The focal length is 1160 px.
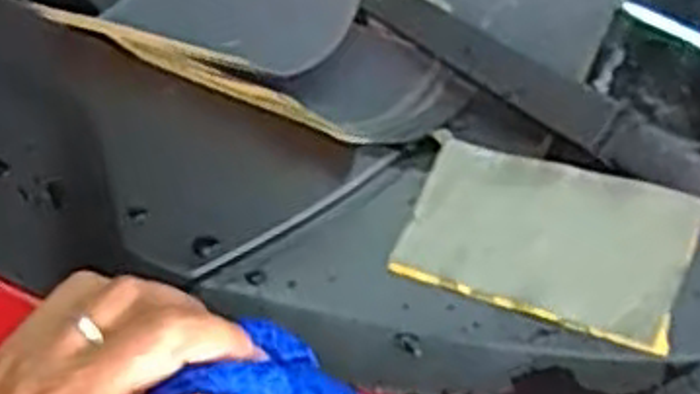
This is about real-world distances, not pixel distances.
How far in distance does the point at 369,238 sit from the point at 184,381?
11.8 centimetres

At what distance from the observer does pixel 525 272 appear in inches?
19.04

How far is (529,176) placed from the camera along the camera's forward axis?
1.668 feet

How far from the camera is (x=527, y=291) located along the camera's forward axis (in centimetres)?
47.9

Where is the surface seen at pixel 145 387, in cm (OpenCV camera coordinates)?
(-7.5, 6.9, 42.3)

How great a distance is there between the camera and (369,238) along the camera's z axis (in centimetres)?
50.8

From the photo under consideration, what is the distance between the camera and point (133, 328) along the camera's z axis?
433mm

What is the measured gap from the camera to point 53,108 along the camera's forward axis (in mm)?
600

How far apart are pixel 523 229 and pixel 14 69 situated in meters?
0.29

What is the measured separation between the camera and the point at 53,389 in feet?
1.39

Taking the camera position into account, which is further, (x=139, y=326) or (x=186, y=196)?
(x=186, y=196)

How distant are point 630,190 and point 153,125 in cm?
23.3

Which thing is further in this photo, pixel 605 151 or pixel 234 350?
pixel 605 151

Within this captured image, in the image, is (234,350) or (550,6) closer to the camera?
(234,350)

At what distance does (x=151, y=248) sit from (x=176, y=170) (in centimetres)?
4.4

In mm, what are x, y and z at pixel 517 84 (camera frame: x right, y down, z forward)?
(80, -54, 557)

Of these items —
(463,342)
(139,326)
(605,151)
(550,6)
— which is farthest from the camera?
(550,6)

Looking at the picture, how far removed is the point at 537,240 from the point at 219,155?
0.16 metres

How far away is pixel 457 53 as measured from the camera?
1.896 ft

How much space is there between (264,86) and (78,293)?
143 mm

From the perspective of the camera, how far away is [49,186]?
57.0 centimetres

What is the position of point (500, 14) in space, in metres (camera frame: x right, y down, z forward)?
(0.079, -0.096, 0.610)

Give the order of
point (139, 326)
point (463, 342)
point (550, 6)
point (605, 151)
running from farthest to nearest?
point (550, 6)
point (605, 151)
point (463, 342)
point (139, 326)
